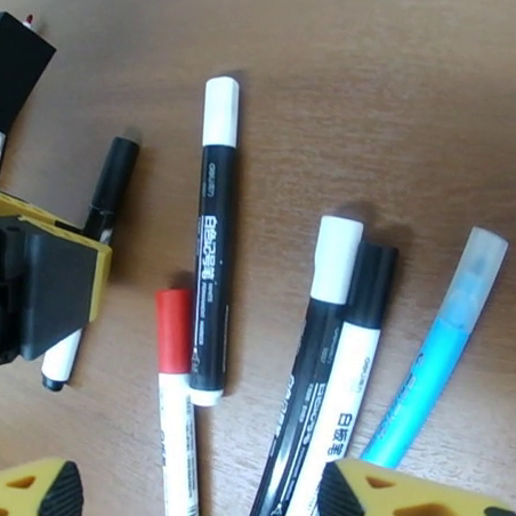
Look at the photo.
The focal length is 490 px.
- nearer to end effector the white cap at pixel <222, 91> vs the red cap at pixel <174, 303>: The red cap.
